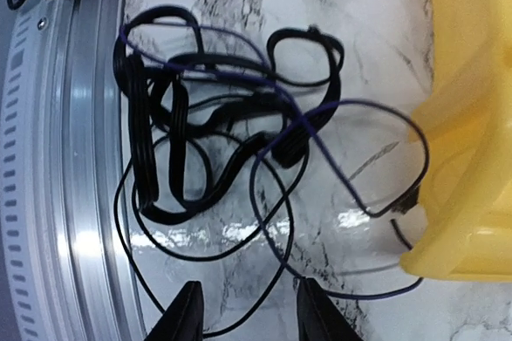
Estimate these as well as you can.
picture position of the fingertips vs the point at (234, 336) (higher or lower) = higher
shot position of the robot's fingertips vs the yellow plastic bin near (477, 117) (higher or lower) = lower
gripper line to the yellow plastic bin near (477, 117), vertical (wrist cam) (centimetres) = up 6.5
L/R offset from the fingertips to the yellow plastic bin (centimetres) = right 6.2
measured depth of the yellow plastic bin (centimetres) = 6.6
